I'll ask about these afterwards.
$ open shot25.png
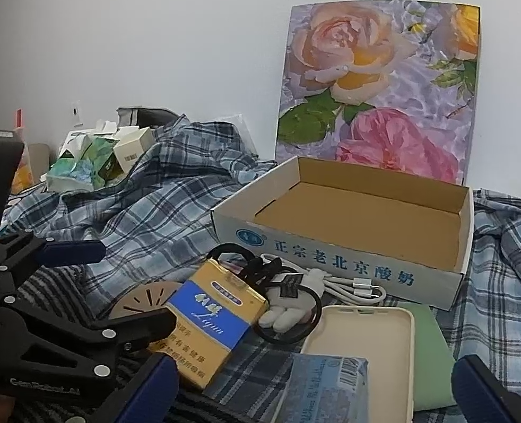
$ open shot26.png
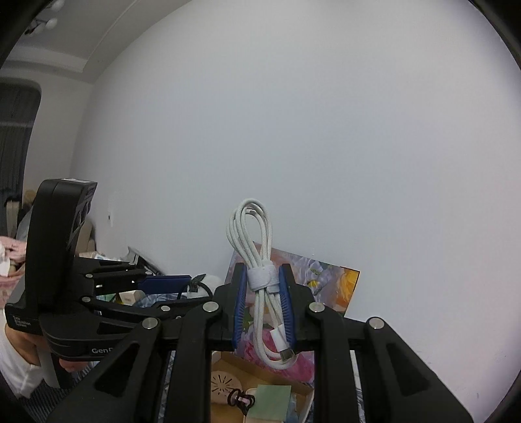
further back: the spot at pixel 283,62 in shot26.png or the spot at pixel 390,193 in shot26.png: the spot at pixel 283,62 in shot26.png
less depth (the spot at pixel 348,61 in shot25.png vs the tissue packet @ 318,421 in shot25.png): the tissue packet @ 318,421 in shot25.png
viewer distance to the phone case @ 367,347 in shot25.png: 19 centimetres
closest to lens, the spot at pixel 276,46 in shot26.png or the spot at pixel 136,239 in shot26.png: the spot at pixel 276,46 in shot26.png
